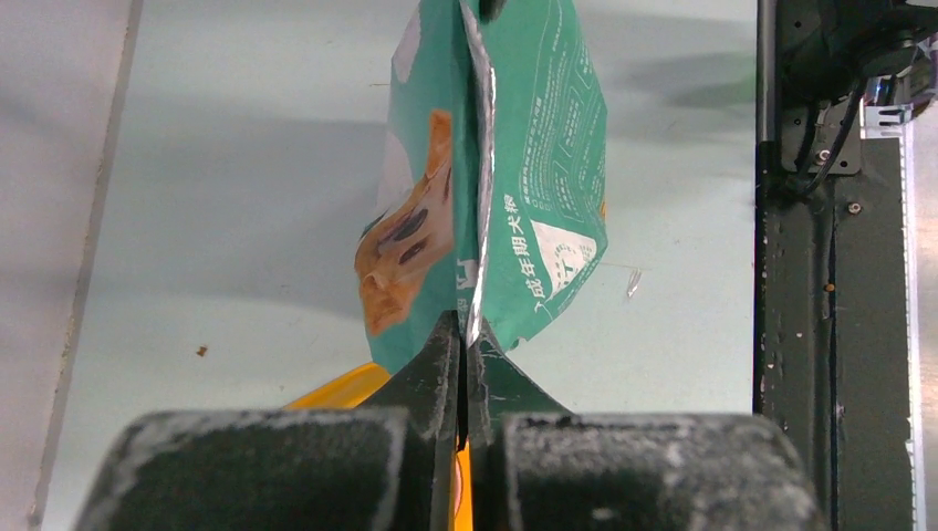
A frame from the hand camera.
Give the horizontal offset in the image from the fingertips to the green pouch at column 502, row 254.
1.3 cm right
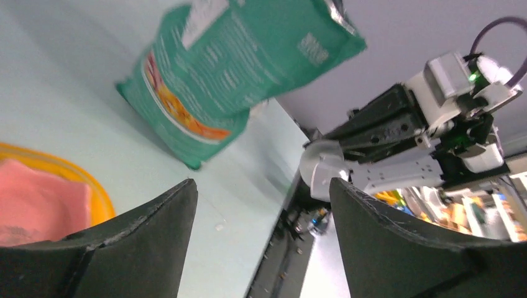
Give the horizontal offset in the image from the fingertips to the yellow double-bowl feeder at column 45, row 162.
26.3 cm left
